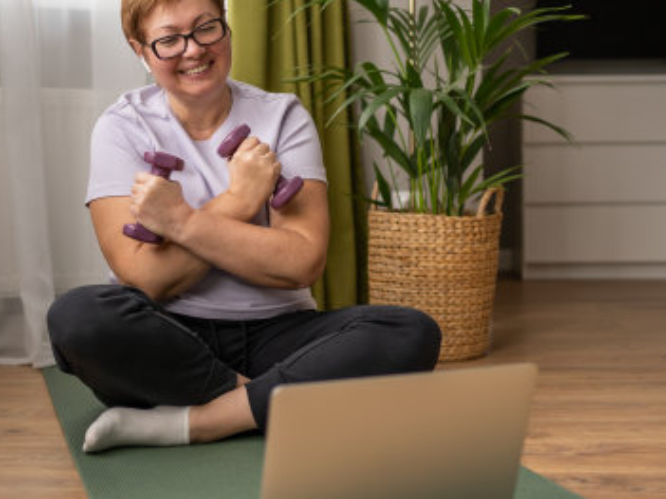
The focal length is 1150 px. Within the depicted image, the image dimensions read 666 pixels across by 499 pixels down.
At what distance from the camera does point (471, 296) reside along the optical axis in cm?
273

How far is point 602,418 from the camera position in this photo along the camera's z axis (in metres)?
2.11

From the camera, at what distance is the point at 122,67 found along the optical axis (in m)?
2.94

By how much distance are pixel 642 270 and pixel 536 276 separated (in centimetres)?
40

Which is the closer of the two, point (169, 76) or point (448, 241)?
point (169, 76)

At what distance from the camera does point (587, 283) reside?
4185 millimetres

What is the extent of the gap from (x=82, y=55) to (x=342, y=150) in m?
0.76

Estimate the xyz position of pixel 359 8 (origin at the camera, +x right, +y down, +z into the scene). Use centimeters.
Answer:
(8, -69, 333)

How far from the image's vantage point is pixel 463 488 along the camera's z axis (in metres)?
1.35

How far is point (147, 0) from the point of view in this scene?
6.27ft

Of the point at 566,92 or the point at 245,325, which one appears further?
the point at 566,92

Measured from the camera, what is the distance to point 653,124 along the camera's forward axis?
13.9 ft

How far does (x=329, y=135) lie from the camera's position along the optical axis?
323cm

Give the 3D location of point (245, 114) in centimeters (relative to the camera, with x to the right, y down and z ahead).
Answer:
(-15, -24, 204)

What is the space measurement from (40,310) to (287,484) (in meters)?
1.69

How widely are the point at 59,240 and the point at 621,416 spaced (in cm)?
152

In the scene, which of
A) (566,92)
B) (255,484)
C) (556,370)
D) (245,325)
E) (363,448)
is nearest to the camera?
(363,448)

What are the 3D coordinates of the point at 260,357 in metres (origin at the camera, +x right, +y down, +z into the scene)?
(-0.12, 0.19, 1.99)

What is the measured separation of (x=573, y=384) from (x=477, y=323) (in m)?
0.39

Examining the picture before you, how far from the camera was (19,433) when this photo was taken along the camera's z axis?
208 cm

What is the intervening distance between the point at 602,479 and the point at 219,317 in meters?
0.70

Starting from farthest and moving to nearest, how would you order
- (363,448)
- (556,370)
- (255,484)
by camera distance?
(556,370), (255,484), (363,448)

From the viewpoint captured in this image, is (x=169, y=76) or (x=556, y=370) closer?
(x=169, y=76)
